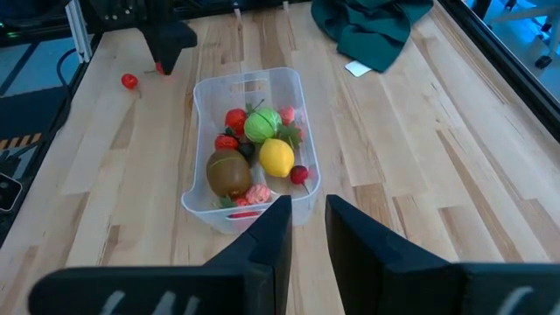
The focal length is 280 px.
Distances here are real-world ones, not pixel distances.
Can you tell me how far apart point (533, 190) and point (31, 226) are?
0.636 metres

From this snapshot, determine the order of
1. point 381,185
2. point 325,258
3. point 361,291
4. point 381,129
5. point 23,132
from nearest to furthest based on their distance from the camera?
1. point 361,291
2. point 325,258
3. point 381,185
4. point 381,129
5. point 23,132

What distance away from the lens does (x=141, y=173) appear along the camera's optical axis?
40.0 centimetres

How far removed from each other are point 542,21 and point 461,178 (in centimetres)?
218.8

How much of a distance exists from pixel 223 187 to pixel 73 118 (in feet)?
1.118

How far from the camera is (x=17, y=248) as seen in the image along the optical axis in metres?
0.349

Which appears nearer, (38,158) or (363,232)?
(363,232)

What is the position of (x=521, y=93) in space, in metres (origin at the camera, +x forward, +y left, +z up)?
(0.434, -0.368, 0.102)

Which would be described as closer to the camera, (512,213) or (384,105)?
(512,213)

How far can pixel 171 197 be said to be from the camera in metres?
0.374

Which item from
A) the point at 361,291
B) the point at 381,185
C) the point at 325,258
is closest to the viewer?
the point at 361,291

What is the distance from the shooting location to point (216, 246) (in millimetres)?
332

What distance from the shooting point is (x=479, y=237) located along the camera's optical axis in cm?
31.4

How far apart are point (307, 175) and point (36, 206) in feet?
1.222

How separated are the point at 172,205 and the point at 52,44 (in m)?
0.572

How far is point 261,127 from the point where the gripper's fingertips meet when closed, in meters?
0.277

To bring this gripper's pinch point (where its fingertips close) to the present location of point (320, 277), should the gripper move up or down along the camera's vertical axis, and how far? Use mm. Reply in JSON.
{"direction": "down", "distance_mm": 109}

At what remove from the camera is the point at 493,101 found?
0.425 meters

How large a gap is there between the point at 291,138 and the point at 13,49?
28.72 inches

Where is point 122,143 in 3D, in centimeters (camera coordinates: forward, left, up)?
(43.7, 25.0, 2.5)

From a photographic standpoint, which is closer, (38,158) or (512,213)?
(512,213)

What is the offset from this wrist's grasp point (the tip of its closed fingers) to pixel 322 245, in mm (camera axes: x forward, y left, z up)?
(214, -34, -80)

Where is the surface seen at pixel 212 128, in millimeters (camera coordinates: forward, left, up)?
(438, 110, 48)

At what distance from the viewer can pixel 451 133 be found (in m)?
0.398

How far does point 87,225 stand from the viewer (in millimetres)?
360

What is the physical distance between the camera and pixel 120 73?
543mm

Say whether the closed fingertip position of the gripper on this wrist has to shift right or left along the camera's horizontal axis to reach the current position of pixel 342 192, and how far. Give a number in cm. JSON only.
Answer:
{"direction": "right", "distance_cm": 6.4}
